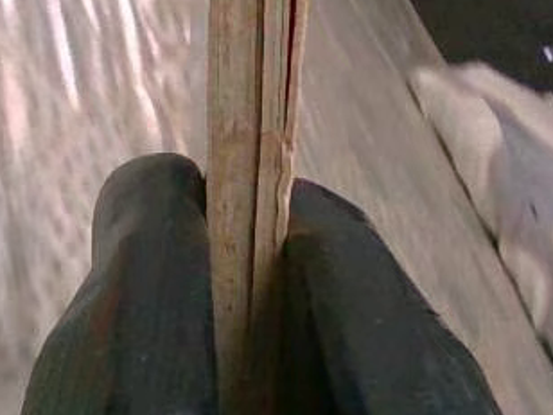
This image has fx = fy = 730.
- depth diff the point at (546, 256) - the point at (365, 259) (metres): 0.963
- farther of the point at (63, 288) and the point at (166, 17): point at (166, 17)
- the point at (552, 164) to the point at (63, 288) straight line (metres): 0.863
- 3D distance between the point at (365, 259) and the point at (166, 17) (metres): 0.610
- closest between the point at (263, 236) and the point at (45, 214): point at (263, 236)
